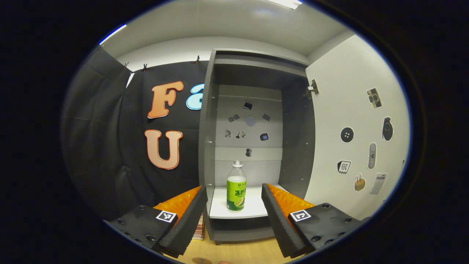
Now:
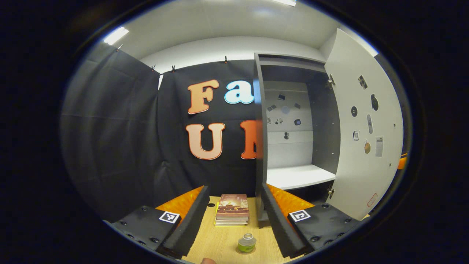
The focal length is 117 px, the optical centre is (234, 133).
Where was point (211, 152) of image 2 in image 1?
[168, 161]
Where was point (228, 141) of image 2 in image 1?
[184, 151]
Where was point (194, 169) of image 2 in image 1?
[154, 177]
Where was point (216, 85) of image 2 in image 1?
[180, 87]
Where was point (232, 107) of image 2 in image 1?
[192, 114]
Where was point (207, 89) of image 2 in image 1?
[170, 92]
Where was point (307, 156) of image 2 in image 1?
[272, 176]
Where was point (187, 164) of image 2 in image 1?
[147, 171]
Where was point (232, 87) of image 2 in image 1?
[196, 90]
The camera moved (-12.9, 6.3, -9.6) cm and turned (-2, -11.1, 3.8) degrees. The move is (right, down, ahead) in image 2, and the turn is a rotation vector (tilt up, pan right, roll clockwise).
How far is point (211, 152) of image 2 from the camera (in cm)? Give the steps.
In image 1: (168, 161)
Lens distortion: too large to triangulate
Estimated depth ≈ 88.0 cm
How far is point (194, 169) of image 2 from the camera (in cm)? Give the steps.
In image 1: (154, 177)
Lens distortion: too large to triangulate
Estimated depth ≈ 90.8 cm
